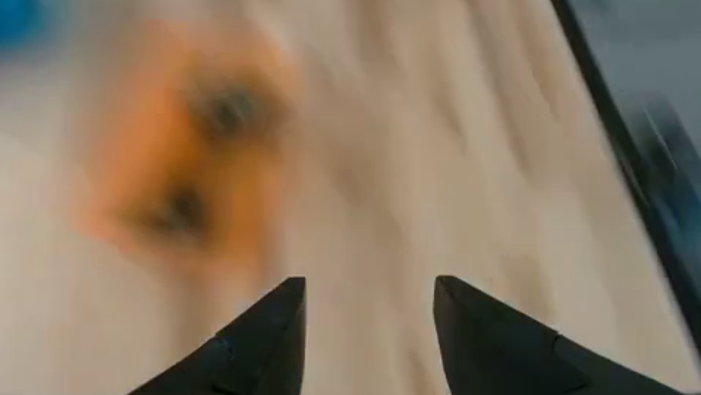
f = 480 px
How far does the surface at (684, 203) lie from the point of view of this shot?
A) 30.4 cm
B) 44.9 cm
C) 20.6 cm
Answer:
B
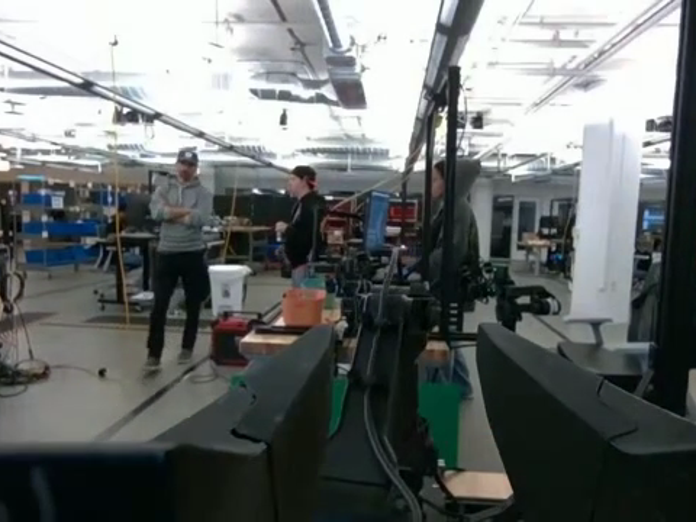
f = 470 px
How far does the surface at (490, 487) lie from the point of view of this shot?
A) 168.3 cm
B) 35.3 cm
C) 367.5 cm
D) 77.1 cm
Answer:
D
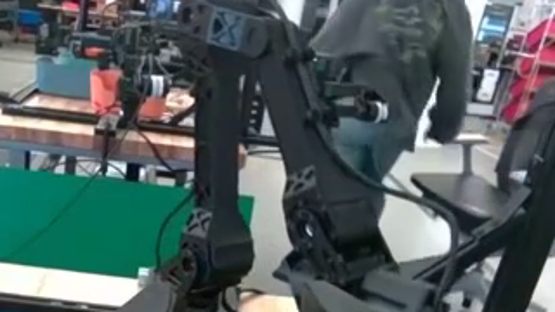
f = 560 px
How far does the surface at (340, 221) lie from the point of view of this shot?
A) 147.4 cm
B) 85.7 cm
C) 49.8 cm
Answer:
C
